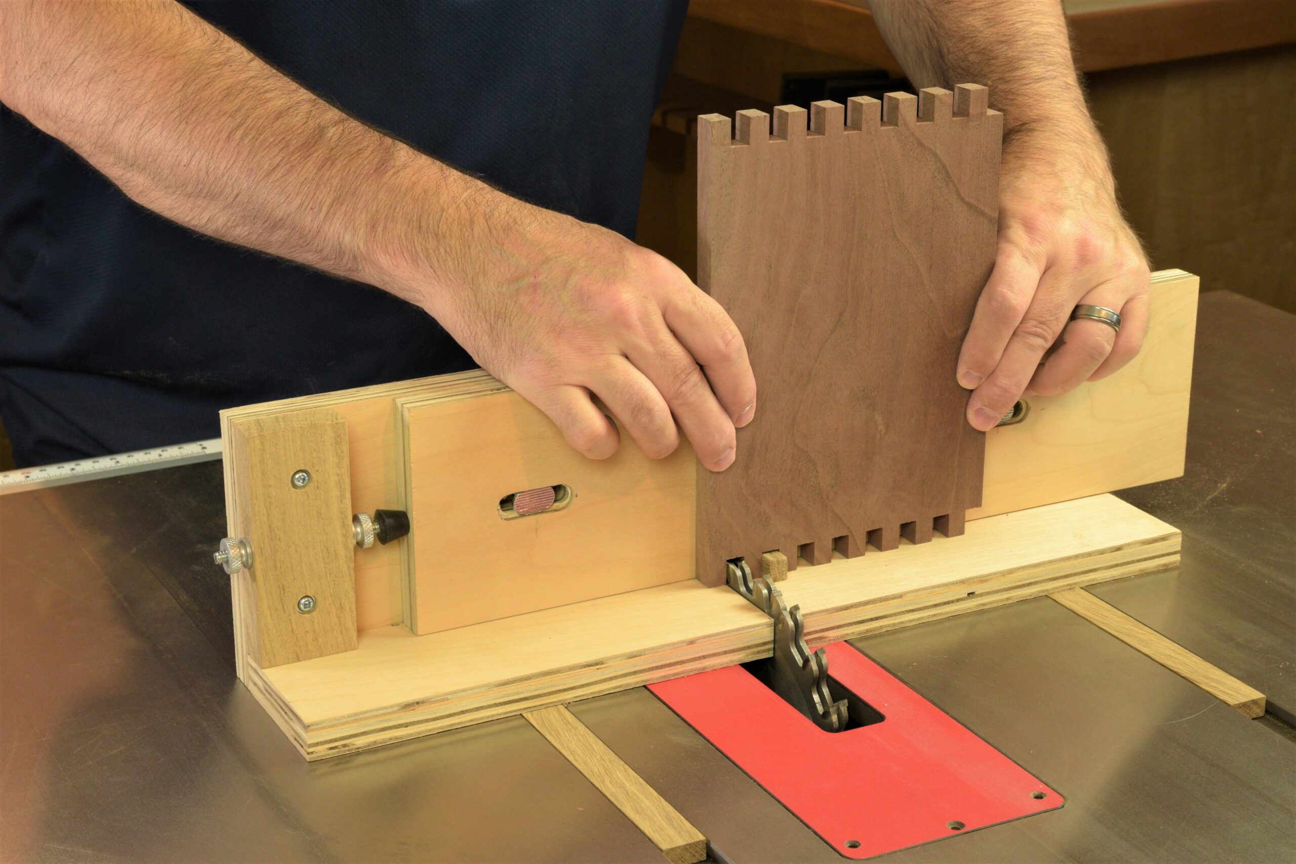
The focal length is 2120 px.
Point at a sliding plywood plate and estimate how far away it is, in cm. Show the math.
Location: (530, 515)
Edge pixels: (401, 499), (691, 530)
Span in the image = √((691 − 401)² + (530 − 499)²) = 292 px
Actual span ≈ 13.5 cm
Depth = focal length × actual span ÷ span in the image = 2120 × 13.5 ÷ 292 = 98.0 cm
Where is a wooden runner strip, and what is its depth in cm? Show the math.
Location: (1163, 651)
Edge pixels: (1059, 591), (1264, 710)
Span in the image = √((1264 − 1059)² + (710 − 591)²) = 237 px
Actual span ≈ 11.2 cm
Depth = focal length × actual span ÷ span in the image = 2120 × 11.2 ÷ 237 = 100.2 cm
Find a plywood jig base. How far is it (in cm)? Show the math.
Location: (692, 624)
Edge pixels: (271, 715), (1172, 527)
Span in the image = √((1172 − 271)² + (715 − 527)²) = 920 px
Actual span ≈ 43.0 cm
Depth = focal length × actual span ÷ span in the image = 2120 × 43.0 ÷ 920 = 99.1 cm
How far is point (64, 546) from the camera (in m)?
1.086
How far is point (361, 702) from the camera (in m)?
0.930
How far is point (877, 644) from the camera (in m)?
1.019
